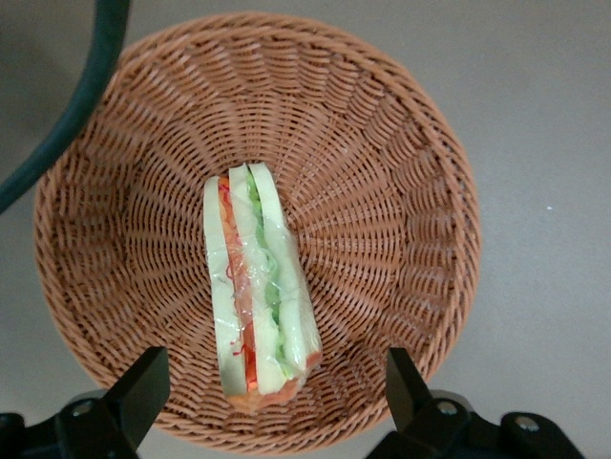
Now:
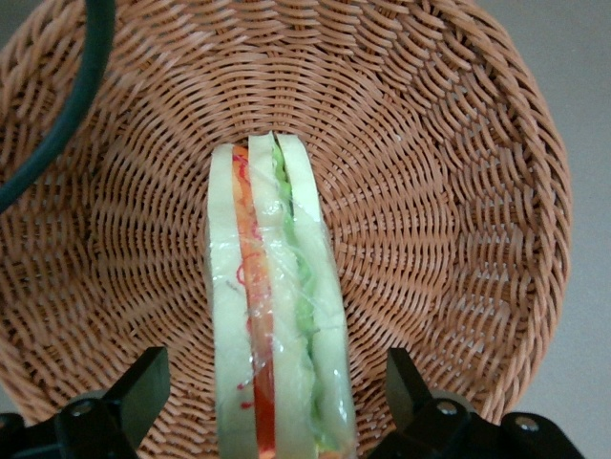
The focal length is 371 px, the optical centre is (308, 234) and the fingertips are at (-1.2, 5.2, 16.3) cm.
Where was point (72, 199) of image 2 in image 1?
[110, 232]
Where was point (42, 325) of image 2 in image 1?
[103, 325]
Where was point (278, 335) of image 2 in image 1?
[254, 309]
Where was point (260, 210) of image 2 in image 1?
[239, 225]
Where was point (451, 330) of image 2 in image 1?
[408, 294]
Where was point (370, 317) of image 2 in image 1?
[344, 292]
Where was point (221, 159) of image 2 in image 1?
[210, 189]
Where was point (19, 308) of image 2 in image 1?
[86, 315]
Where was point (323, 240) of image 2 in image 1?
[284, 240]
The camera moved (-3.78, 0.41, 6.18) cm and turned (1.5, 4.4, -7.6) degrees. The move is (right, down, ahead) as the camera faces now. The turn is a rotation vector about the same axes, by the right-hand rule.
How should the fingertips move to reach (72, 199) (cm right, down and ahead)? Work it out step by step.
In image 1: (110, 232)
Lens distortion: small
With the camera's turn undone = (110, 232) rotated by (-1.5, -4.4, 7.6) degrees = (73, 213)
Shift in y = 213 - 199 = 14 px
Pixels from centre = 213 - 234 = -21 px
Depth = (focal length * move down - pixels from centre * move ahead) / shift = (371 * 0.41 - (-21) * 6.18) / 14 = (152.11 - (-129.78)) / 14 = 281.89 / 14 = 20.1 cm
Right of the camera = (x - centre x) * depth / focal length = (72 - 308) * 20.1 / 371 = -12.8 cm
Down from the camera = (y - centre y) * depth / focal length = (199 - 234) * 20.1 / 371 = -1.9 cm
From the fingertips = (right, down, depth) - fingertips = (-12.8, -1.9, 20.1) - (-1.2, 5.2, 16.3) = (-11.6, -7.1, 3.8) cm
Between the fingers? no
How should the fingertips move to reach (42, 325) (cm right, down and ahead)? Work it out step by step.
In image 1: (103, 325)
Lens distortion: small
With the camera's turn undone = (103, 325) rotated by (-1.5, -4.4, 7.6) degrees = (51, 309)
Shift in y = 309 - 325 = -16 px
Pixels from centre = 309 - 234 = 75 px
Depth = (focal length * move down - pixels from centre * move ahead) / shift = (371 * 0.41 - 75 * 6.18) / (-16) = (152.11 - 463.5) / (-16) = -311.39 / (-16) = 19.5 cm
Right of the camera = (x - centre x) * depth / focal length = (42 - 308) * 19.5 / 371 = -14.0 cm
Down from the camera = (y - centre y) * depth / focal length = (325 - 234) * 19.5 / 371 = 4.8 cm
From the fingertips = (right, down, depth) - fingertips = (-14.0, 4.8, 19.5) - (-1.2, 5.2, 16.3) = (-12.8, -0.4, 3.2) cm
Between the fingers? no
